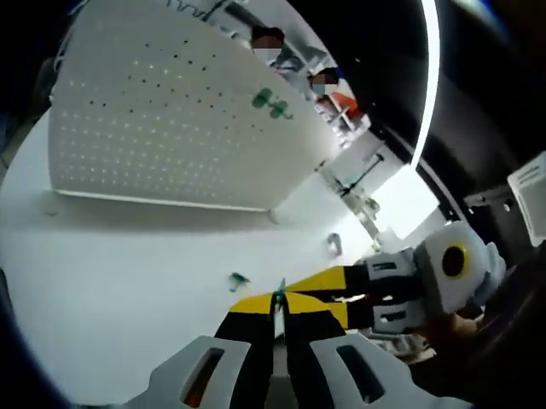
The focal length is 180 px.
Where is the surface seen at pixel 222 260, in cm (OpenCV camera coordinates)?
(-12.4, 12.1, 39.8)

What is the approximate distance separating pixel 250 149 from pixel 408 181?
561.8 centimetres

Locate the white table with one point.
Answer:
[111,281]

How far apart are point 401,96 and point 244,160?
3625mm

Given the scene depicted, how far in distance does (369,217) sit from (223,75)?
3390mm

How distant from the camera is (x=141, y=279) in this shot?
0.24m

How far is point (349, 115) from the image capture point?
153.28 inches

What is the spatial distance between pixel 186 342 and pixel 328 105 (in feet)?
13.28

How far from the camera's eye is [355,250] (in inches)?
43.32

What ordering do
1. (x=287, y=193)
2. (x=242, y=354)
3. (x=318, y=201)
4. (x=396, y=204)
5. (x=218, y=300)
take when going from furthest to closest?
(x=396, y=204), (x=318, y=201), (x=287, y=193), (x=218, y=300), (x=242, y=354)

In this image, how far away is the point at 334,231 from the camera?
1067 mm

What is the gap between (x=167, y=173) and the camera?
32.3cm

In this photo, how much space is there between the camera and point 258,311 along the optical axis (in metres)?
0.08

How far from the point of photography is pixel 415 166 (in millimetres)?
4009

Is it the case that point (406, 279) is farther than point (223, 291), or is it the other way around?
point (223, 291)

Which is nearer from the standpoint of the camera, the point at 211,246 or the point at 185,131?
the point at 185,131

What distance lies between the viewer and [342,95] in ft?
11.29

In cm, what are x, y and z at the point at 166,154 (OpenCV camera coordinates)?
(-20.6, -10.2, 28.9)
